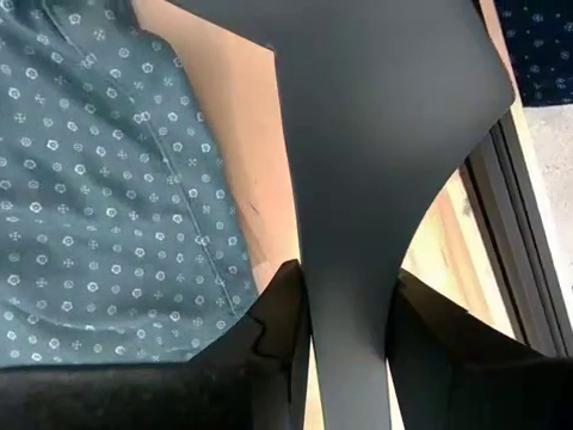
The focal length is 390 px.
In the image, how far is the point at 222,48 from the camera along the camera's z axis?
0.142m

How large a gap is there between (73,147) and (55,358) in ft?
0.265

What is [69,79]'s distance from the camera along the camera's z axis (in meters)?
0.133

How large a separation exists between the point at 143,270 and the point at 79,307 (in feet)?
0.087

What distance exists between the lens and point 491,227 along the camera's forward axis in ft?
0.600

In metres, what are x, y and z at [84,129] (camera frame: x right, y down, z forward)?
(-0.070, -0.030, 0.137)

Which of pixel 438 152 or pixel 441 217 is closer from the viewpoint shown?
pixel 438 152

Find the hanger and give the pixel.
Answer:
(353, 203)

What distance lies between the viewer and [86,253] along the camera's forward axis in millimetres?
145

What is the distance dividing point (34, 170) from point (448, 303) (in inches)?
5.39

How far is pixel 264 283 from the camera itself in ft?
0.540

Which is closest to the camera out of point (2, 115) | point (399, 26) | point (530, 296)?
point (399, 26)

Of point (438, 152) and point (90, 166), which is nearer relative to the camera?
point (438, 152)

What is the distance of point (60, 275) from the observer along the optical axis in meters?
0.144

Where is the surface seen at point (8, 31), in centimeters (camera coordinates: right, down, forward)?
(-8.8, -5.9, 12.7)

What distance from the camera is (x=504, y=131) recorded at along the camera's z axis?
16.2cm

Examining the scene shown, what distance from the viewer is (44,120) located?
13.4 centimetres

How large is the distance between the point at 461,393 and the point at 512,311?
16.8 centimetres
